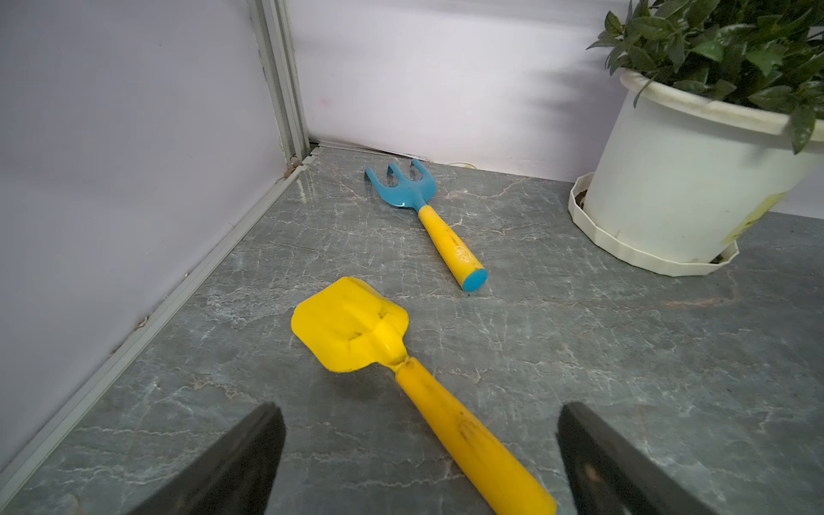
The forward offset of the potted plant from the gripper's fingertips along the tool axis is sixteen centimetres.
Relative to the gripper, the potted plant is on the right.
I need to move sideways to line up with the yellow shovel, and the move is four centimetres to the left.
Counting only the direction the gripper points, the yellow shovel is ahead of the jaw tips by nine centimetres.
